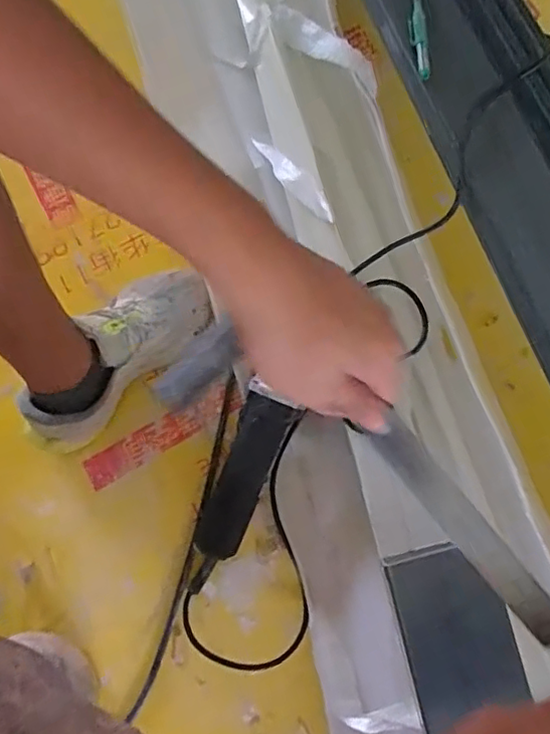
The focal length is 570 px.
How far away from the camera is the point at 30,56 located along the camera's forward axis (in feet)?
0.848

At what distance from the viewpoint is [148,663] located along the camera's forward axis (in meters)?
0.707

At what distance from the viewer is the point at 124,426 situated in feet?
2.492

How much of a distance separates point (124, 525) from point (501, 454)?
1.548 feet

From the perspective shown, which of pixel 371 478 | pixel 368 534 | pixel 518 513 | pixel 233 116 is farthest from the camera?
pixel 233 116

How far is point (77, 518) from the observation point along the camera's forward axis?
753 mm

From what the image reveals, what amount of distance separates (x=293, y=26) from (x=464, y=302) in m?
0.444

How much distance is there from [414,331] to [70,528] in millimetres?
495

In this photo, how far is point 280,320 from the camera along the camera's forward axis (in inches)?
12.02

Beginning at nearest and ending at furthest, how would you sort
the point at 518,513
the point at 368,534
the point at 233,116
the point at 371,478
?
the point at 518,513
the point at 371,478
the point at 368,534
the point at 233,116

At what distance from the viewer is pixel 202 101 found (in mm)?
919

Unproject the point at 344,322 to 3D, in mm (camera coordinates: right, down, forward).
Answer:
(40, -25, 316)

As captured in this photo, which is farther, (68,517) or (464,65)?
(68,517)

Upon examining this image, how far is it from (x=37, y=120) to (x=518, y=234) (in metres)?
0.466

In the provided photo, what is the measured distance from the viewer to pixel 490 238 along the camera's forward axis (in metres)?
0.581

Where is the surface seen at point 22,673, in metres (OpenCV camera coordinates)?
(-0.181, 0.222, 0.438)

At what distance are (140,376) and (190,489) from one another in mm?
159

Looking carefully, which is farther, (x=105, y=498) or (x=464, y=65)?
(x=105, y=498)

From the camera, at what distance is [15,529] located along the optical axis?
0.745 meters

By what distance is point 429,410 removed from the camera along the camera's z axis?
63.1 centimetres

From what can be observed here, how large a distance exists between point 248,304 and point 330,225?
0.394 meters

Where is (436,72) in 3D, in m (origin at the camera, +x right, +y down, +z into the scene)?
(0.184, -0.332, 0.618)
